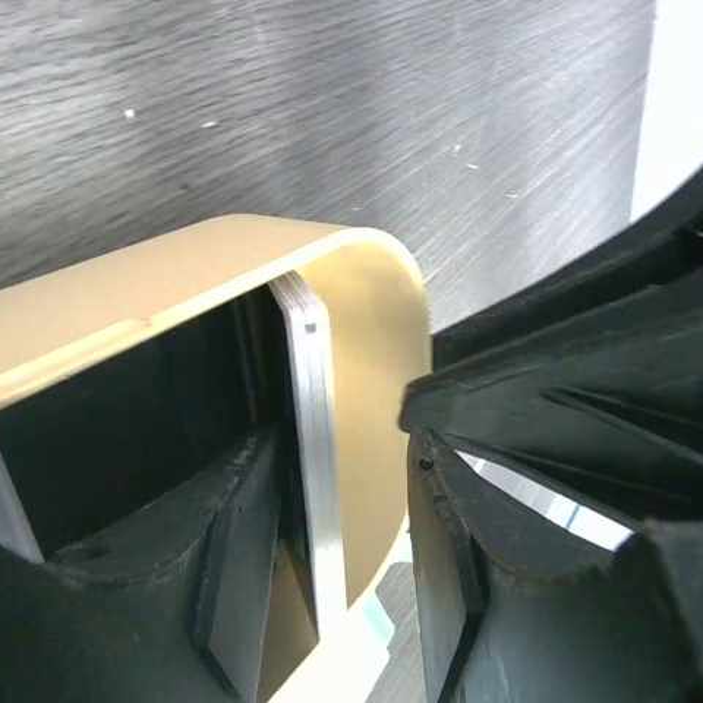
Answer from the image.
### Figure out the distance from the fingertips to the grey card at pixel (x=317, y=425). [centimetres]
1.0 centimetres

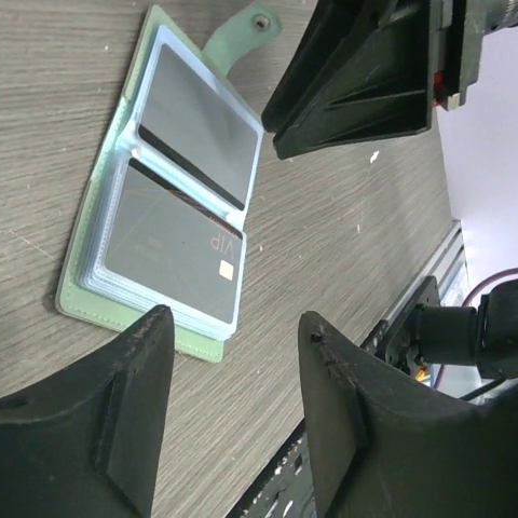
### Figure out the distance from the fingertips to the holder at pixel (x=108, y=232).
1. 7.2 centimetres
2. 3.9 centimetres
1

